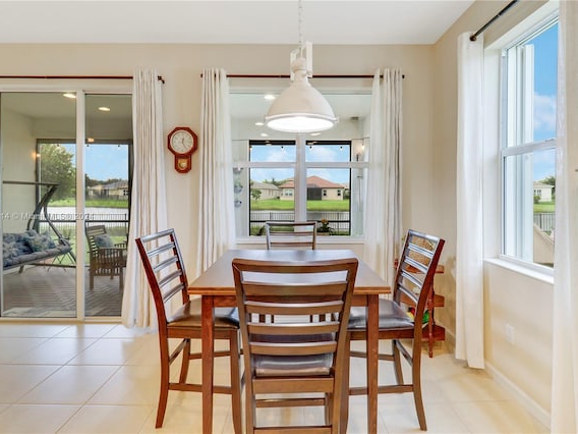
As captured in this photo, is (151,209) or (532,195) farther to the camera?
(151,209)

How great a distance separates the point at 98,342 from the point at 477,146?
334cm

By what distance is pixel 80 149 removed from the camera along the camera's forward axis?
3.36 metres

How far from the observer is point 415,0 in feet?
8.28

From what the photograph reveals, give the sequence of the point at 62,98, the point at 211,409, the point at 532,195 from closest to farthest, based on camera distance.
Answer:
1. the point at 211,409
2. the point at 532,195
3. the point at 62,98

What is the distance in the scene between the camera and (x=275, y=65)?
3.24 m

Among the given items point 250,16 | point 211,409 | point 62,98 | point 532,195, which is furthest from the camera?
point 62,98

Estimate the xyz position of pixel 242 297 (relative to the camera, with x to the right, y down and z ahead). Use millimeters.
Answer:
(-177, 309, 1321)

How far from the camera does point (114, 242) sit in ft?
11.3

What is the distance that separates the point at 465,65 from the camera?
7.98 ft

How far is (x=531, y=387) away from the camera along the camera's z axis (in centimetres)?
199

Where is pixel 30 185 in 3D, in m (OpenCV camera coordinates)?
(-2.56, -0.31, 3.41)

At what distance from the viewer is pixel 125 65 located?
325cm

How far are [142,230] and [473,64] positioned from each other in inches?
118

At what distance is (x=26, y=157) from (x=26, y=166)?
90 mm

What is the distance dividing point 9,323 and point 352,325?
344 centimetres

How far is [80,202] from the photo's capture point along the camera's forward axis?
3.38 m

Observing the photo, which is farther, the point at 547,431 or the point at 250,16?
the point at 250,16

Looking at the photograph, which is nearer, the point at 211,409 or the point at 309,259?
the point at 211,409

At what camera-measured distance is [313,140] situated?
3.37 m

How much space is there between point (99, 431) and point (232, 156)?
2317 mm

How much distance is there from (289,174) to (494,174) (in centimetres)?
174

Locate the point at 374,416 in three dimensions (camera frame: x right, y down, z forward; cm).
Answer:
(41, 95, 164)
